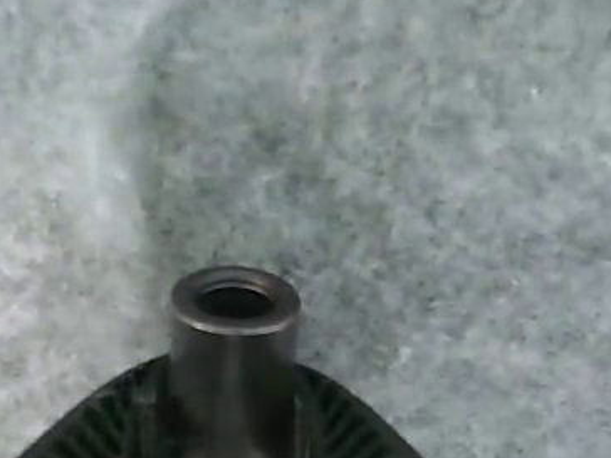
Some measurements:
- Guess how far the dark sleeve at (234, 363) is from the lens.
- 10.5 centimetres, roughly.
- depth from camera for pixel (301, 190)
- The camera is 12.4 centimetres from pixel (301, 190).
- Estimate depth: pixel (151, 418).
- I'd say 10.9 centimetres.
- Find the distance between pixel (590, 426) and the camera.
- 13.5 centimetres, roughly.
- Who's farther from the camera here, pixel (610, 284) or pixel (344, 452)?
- Looks like pixel (610, 284).
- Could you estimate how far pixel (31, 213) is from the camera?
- It's 12.3 centimetres away.
